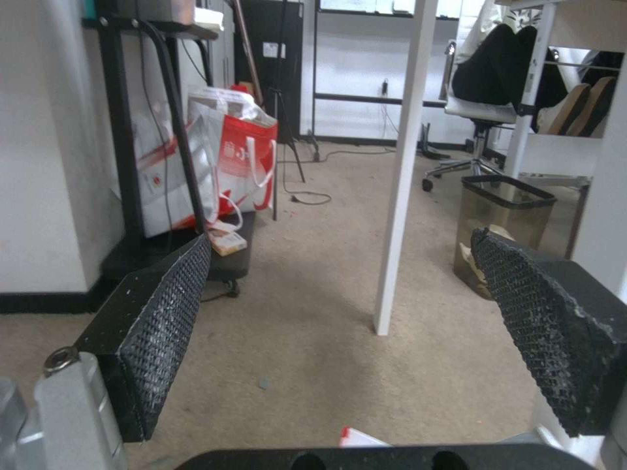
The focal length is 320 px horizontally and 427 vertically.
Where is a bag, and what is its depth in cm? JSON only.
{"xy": [240, 131], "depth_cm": 110.2}
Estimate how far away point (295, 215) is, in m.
1.518
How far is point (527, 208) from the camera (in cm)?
100.8
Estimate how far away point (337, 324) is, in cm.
92.3
